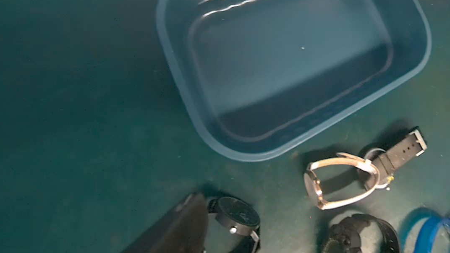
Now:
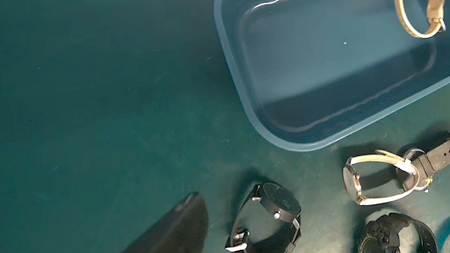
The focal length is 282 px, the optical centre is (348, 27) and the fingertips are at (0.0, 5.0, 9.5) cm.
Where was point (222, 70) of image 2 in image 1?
[169, 83]
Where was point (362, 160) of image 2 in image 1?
[323, 164]
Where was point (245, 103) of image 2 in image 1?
[194, 116]
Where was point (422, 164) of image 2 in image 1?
[382, 163]
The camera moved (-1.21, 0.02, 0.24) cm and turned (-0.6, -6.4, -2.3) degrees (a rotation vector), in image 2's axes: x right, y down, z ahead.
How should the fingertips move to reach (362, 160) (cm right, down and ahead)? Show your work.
Match in image 1: (323, 164)
Lens distortion: small, but non-square pixels can throw off triangulation
Estimated depth ≈ 27.1 cm
Right of the camera ≈ 1.4 cm
Down from the camera ≈ 11.9 cm
From the fingertips = (right, down, depth) - fingertips = (1.4, 11.9, 27.1) - (0.0, 5.0, 9.5) = (1.4, 6.9, 17.6) cm
Between the fingers? no
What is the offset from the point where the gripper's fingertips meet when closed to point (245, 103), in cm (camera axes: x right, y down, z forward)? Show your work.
Match in image 1: (194, 116)
Lens distortion: small
With the camera's turn undone = (194, 116) rotated by (0.6, 6.4, 2.3) degrees = (230, 103)
Shift in x = 230 - 245 = -15 px
Pixels from centre = 230 - 348 = -118 px
Depth = (focal length * move right - pixels from centre * move ahead) / shift = (282 * (-1.21) - (-118) * 0.24) / (-15) = (-341.22 - (-28.32)) / (-15) = -312.9 / (-15) = 20.9 cm
Right of the camera ≈ -7.6 cm
Down from the camera ≈ 5.2 cm
From the fingertips = (right, down, depth) - fingertips = (-7.6, 5.2, 20.9) - (0.0, 5.0, 9.5) = (-7.6, 0.2, 11.4) cm
Between the fingers? no
